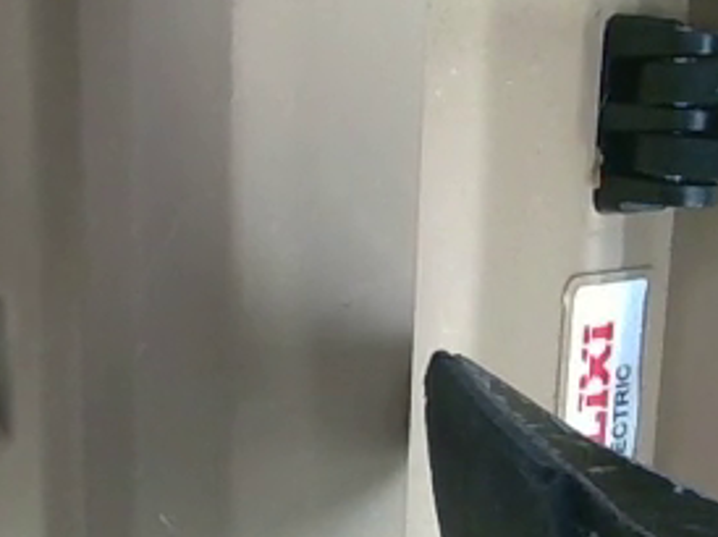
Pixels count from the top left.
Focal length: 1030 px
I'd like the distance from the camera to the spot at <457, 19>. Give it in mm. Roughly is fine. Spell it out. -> one hundred sixty-nine millimetres
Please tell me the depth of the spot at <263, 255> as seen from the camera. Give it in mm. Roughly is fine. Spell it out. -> one hundred thirty-two millimetres
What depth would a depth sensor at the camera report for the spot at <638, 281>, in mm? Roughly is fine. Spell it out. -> two hundred five millimetres
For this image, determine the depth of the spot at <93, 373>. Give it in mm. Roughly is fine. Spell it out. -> one hundred forty-four millimetres
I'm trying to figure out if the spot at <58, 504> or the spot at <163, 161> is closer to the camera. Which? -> the spot at <163, 161>
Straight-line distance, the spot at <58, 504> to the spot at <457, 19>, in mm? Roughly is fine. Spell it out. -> ninety-nine millimetres
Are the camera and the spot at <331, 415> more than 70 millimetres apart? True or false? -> true
